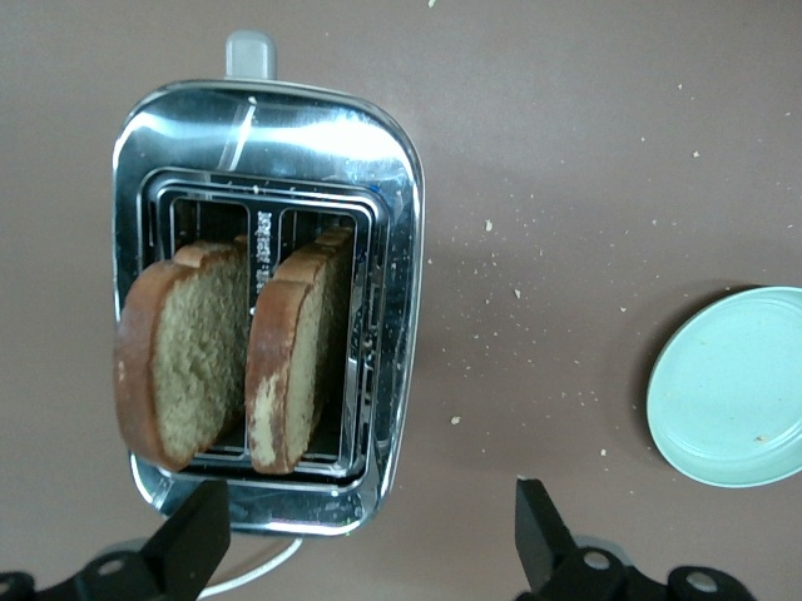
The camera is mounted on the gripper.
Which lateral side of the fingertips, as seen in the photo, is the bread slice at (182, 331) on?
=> Left.
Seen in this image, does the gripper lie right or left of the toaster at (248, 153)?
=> Right.
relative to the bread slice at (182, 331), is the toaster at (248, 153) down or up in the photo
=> Up.
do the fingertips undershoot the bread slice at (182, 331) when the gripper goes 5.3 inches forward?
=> Nope.
